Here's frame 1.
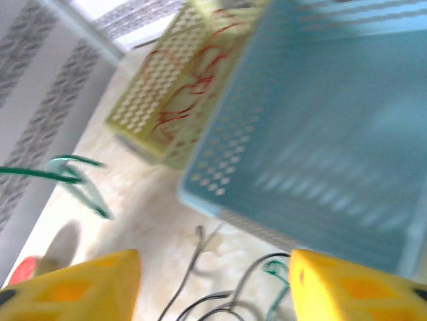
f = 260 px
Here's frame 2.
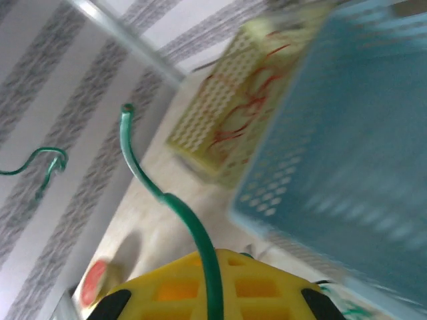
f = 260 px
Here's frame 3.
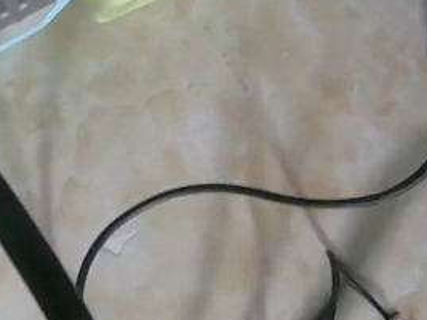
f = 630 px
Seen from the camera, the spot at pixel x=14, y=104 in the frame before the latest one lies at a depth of 63.3cm.
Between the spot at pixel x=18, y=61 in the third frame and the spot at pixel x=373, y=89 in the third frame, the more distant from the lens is the spot at pixel x=373, y=89 in the third frame.
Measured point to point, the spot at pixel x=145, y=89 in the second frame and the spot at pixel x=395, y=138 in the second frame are 72.3cm apart.
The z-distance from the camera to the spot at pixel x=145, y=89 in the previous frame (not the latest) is 83.6cm.
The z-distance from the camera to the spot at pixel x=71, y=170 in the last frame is 23.8cm.
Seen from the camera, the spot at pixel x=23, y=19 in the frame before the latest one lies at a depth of 63.7cm.
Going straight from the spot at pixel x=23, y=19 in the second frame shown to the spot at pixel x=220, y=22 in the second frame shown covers 48.3cm.
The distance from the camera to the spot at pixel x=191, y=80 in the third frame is 29.4cm.
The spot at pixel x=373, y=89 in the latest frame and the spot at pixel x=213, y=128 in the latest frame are 13.3cm apart.
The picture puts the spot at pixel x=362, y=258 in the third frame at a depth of 32.4cm.
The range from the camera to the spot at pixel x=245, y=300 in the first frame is 27.4cm.
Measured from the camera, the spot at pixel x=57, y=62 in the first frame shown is 70.0cm away.
